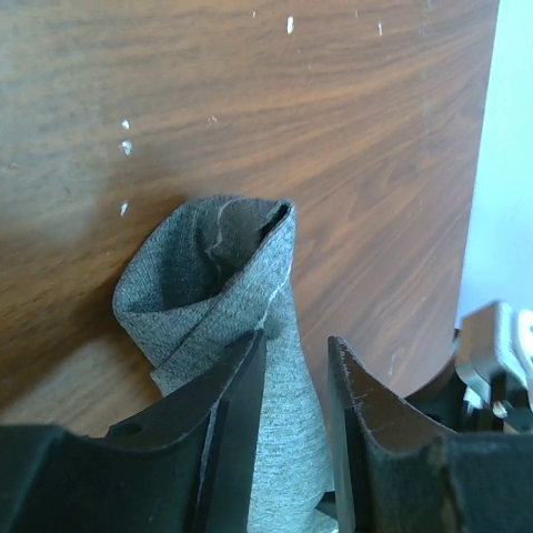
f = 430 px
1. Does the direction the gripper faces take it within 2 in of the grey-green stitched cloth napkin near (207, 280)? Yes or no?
Yes
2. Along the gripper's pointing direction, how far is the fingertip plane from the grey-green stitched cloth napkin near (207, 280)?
1.1 in or so.
